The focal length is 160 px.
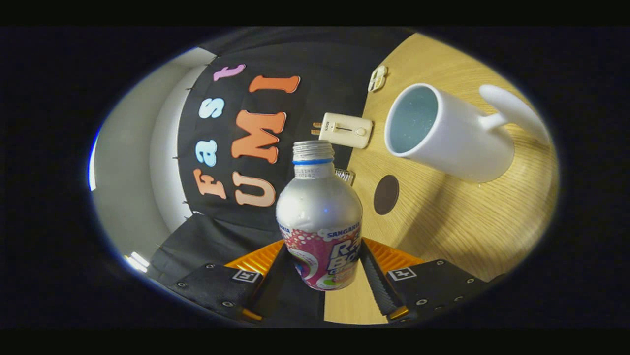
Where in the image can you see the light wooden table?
(457,222)

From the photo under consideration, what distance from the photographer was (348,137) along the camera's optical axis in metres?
0.516

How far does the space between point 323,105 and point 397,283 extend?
0.897 meters

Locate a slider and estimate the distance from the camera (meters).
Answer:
(347,130), 0.502 meters

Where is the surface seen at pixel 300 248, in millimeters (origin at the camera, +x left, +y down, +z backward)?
(13, 53, -108)

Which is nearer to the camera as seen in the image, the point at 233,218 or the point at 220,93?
the point at 220,93

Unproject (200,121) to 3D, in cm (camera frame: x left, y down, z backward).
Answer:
(80.3, -49.1, -79.5)

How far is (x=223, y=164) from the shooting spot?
0.966 metres

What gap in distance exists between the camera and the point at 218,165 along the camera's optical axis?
968mm

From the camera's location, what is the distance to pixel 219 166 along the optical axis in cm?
97.0

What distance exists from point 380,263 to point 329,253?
38 mm

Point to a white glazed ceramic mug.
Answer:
(443,133)

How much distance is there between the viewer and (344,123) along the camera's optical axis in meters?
0.491

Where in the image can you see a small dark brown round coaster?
(386, 194)

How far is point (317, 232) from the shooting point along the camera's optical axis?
0.322ft

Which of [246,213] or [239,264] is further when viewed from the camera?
[246,213]

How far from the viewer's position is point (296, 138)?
88.3 cm

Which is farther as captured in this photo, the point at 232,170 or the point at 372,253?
the point at 232,170

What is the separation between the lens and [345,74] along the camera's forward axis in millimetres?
663

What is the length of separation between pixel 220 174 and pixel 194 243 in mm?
764

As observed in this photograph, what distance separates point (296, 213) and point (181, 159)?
4.549 feet
